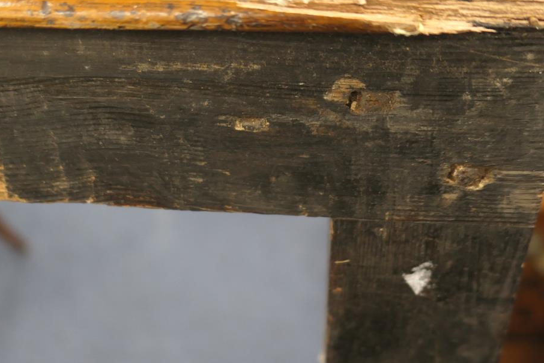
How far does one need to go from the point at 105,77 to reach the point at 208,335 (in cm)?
126

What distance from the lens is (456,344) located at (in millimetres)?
378

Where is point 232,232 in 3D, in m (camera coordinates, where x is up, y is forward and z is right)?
(-0.14, 1.76, -0.11)

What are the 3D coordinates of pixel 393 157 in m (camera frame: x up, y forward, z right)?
(0.01, 0.30, 0.06)

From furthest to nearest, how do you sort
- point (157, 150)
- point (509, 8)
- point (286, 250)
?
point (286, 250), point (157, 150), point (509, 8)

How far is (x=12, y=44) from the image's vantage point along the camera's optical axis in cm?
28

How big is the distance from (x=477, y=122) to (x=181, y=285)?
4.55 ft

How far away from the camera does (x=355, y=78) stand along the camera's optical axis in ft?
0.88

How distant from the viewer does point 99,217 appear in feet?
5.98

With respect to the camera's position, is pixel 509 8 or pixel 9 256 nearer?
pixel 509 8

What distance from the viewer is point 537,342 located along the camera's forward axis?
1.23 metres

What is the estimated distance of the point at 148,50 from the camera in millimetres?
271

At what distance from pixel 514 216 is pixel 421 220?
0.04 metres

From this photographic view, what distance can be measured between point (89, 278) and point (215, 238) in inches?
13.5

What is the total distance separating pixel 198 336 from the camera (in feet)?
4.82

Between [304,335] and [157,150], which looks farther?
[304,335]

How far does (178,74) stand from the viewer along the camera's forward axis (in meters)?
0.28

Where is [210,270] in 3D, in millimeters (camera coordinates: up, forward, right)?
(-225, 1638, -157)

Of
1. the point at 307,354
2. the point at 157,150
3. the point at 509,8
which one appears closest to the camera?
the point at 509,8

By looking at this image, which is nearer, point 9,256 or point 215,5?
point 215,5

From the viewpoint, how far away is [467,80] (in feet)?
0.88

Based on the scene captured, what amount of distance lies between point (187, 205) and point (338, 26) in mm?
126

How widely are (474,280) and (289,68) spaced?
164 millimetres
